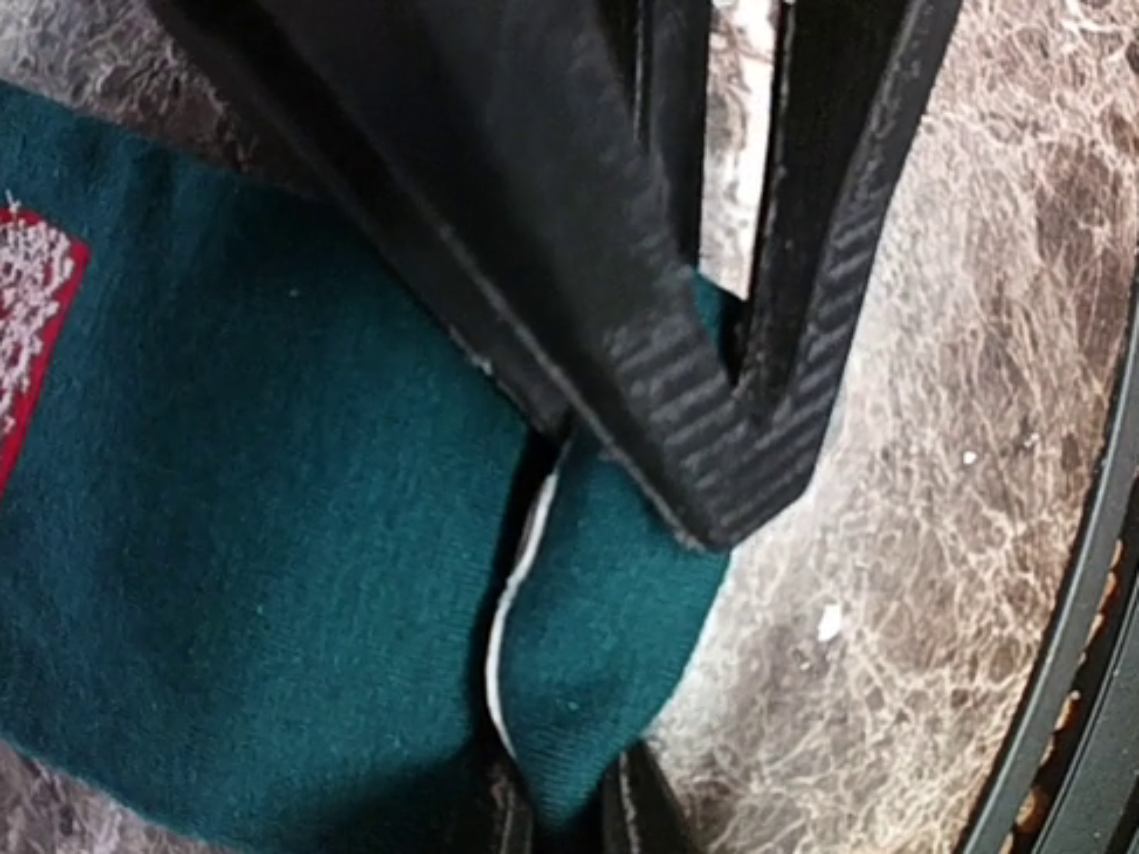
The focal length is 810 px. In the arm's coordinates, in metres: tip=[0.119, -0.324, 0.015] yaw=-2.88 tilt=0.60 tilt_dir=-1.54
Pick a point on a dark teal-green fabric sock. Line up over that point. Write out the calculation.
Dark teal-green fabric sock: pixel (223, 602)
Where the gripper would land: (566, 761)
Offset right in the picture ≈ -0.041 m
Offset up in the picture ≈ 0.021 m
Picture right, in the arm's axes = (cos(yaw), sin(yaw)) = (cos(-2.88), sin(-2.88)) = (-0.966, -0.259)
Picture up, in the arm's axes = (-sin(yaw), cos(yaw)) = (0.259, -0.966)
Move = offset right × picture right + offset up × picture up = -0.041 × (-0.966, -0.259) + 0.021 × (0.259, -0.966) = (0.045, -0.010) m
Goal = tip + move = (0.119, -0.324) + (0.045, -0.010) = (0.164, -0.334) m
Length of the move = √(0.045² + (-0.010)²) = 0.046 m
Lined up before moving (within 0.02 m)? 0.046 ≥ 0.02, so no
